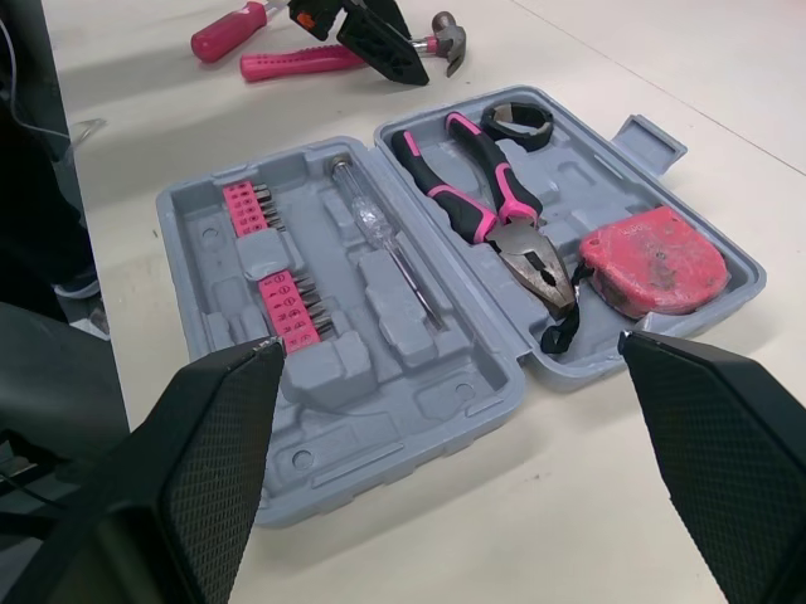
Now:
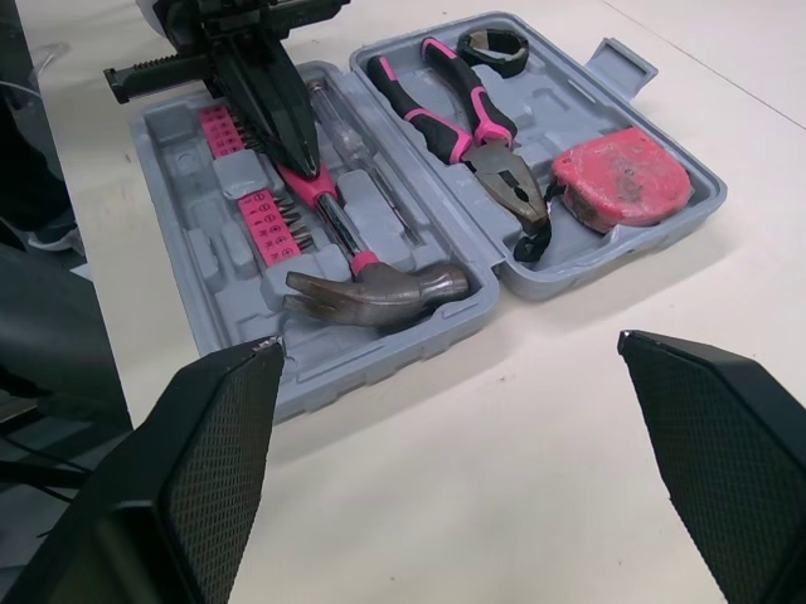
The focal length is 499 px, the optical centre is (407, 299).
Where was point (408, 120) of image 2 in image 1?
[432, 197]
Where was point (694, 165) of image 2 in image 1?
[729, 248]
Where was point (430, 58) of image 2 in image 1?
[453, 132]
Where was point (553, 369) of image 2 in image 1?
[584, 471]
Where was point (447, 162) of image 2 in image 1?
[471, 242]
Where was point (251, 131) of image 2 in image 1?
[274, 207]
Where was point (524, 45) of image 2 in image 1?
[549, 119]
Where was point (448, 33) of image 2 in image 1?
[473, 107]
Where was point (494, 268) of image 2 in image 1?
[520, 359]
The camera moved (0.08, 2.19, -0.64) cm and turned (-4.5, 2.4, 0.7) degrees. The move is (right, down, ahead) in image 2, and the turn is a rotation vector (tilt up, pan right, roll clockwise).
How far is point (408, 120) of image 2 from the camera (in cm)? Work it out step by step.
Match in image 1: (432, 197)
Lens distortion: small
With the camera's turn undone = (432, 197) rotated by (4.5, -2.4, -0.7) degrees = (410, 155)
Disparity in y = 155 - 120 = 35 px
Pixels from centre = 155 - 299 = -144 px
Depth = (focal length · move down - pixels from centre · move ahead) / disparity = (499 · 2.19 - (-144) · (-0.64)) / 35 = (1092.81 - 92.16) / 35 = 1000.65 / 35 = 28.6 cm
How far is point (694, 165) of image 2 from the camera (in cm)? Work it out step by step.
Match in image 1: (729, 248)
Lens distortion: small
With the camera's turn undone = (729, 248) rotated by (4.5, -2.4, -0.7) degrees = (703, 206)
Disparity in y = 206 - 165 = 41 px
Pixels from centre = 206 - 299 = -93 px
Depth = (focal length · move down - pixels from centre · move ahead) / disparity = (499 · 2.19 - (-93) · (-0.64)) / 41 = (1092.81 - 59.52) / 41 = 1033.29 / 41 = 25.2 cm
